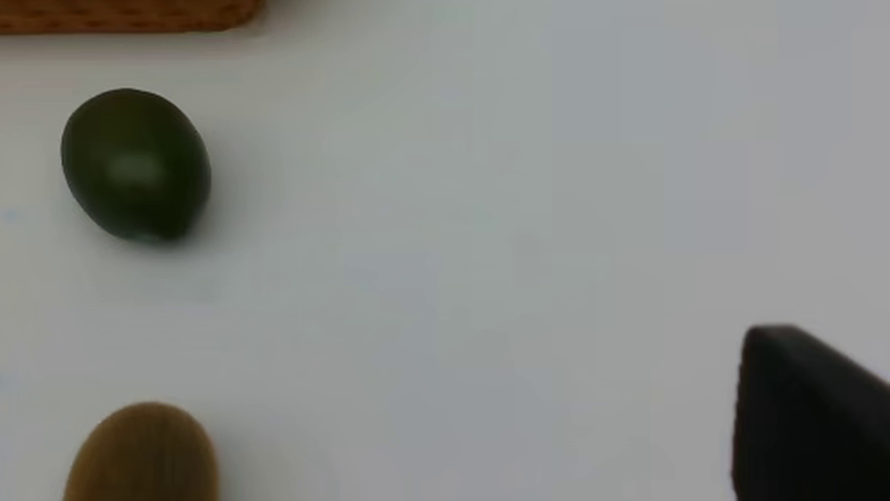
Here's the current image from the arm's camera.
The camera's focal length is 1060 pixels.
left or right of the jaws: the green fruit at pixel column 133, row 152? Relative to the end effector, the green fruit at pixel column 133, row 152 falls on the left.
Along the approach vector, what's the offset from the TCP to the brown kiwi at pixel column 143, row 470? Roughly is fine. Depth-wise, along the approach, the brown kiwi at pixel column 143, row 470 lies in front of the fingers by 181 mm.
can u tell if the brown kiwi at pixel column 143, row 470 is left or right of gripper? Measured against the claw, the brown kiwi at pixel column 143, row 470 lies left.
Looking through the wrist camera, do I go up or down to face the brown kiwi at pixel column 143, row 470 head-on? In this camera frame, the fingers aim at the brown kiwi at pixel column 143, row 470 once they move down.
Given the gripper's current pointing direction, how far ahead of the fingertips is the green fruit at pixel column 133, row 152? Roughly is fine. The fingertips would draw even with the green fruit at pixel column 133, row 152 after a forward move of 295 mm.
